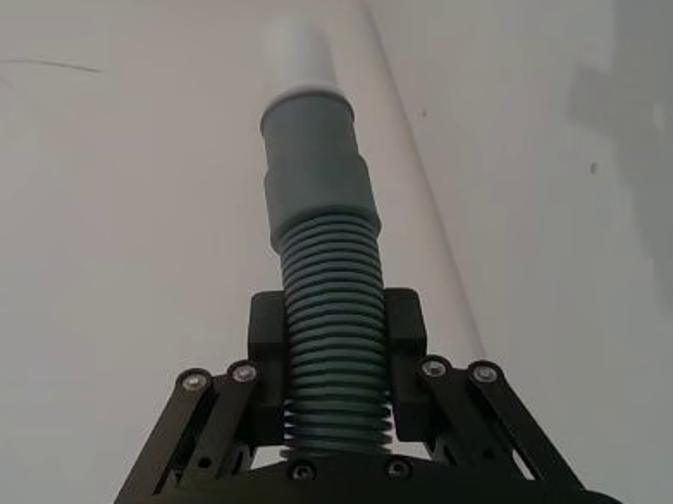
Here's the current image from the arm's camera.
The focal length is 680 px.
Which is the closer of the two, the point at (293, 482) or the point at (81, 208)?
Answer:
The point at (293, 482)
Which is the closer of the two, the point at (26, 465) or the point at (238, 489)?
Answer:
The point at (238, 489)
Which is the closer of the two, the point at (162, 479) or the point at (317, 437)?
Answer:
The point at (162, 479)
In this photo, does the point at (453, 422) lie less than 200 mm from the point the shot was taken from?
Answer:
Yes
